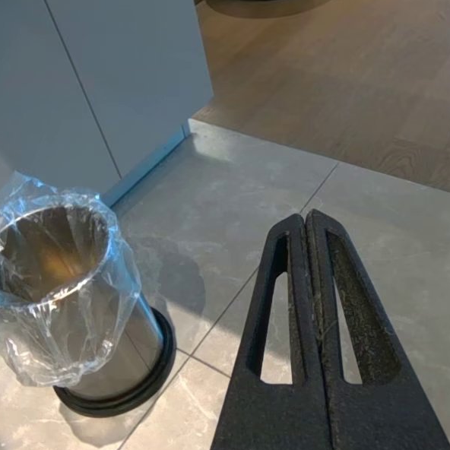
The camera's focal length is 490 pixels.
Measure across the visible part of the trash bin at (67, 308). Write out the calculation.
True size ~ 40.5 cm
Endpoints: (6, 187), (120, 412)
Apparent size = sqrt((120 - 6)**2 + (412 - 187)**2) = 252 px
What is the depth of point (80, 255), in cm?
75.9
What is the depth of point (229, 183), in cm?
116.7
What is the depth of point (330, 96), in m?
1.362
